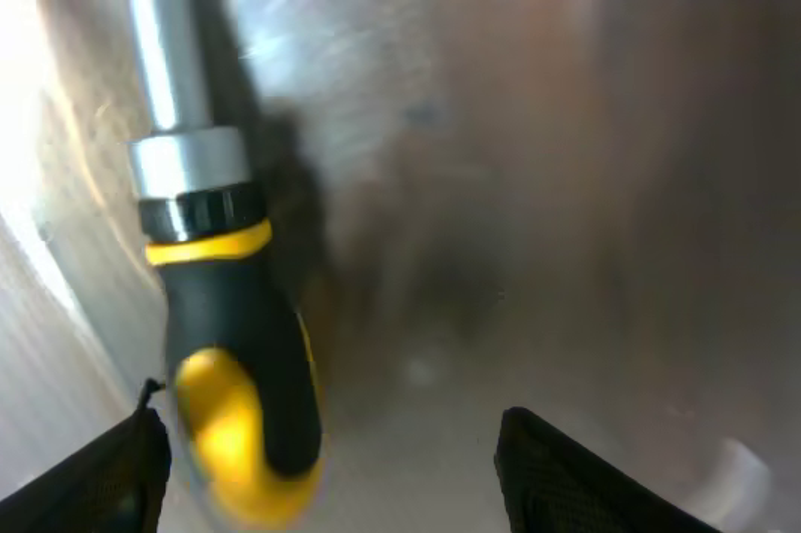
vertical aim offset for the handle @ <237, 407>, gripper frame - up 9 mm
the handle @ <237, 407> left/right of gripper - left
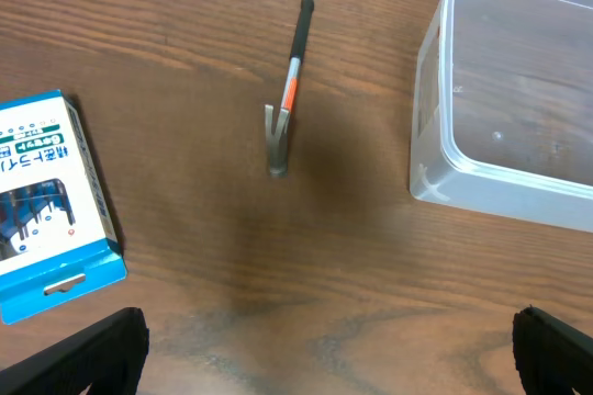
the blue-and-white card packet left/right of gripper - left
